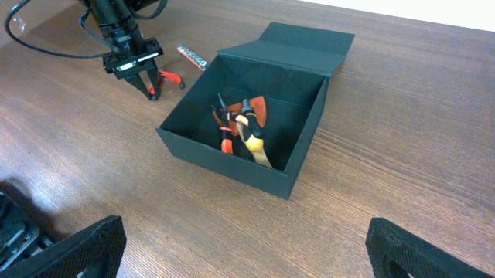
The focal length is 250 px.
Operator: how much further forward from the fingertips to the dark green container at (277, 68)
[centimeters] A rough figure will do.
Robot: ~35 cm
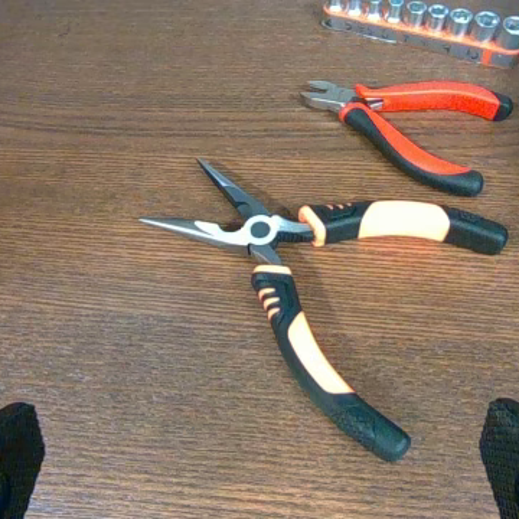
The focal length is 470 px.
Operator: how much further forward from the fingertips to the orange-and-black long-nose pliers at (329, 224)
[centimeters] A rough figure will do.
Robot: ~12 cm
